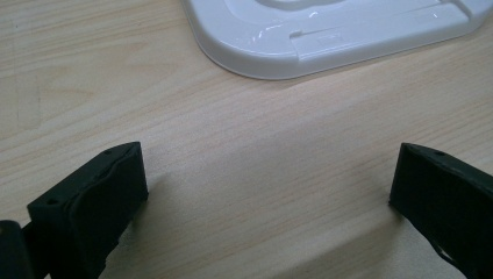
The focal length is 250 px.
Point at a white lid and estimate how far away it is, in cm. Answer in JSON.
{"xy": [271, 38], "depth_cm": 11.7}
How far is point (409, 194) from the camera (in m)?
0.078
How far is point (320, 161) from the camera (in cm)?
10.4
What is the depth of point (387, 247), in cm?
9.0
